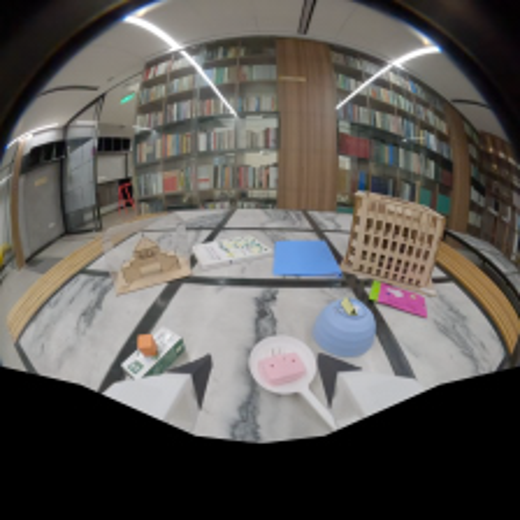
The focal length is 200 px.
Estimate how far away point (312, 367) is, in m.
0.311
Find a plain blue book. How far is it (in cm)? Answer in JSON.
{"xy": [307, 258], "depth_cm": 76.4}
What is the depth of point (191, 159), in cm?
219.8
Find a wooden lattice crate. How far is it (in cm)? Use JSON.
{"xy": [395, 240], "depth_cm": 55.3}
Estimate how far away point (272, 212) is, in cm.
155.8
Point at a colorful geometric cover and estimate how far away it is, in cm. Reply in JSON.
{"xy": [233, 249], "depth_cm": 81.0}
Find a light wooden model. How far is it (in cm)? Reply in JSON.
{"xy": [152, 265], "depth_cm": 63.2}
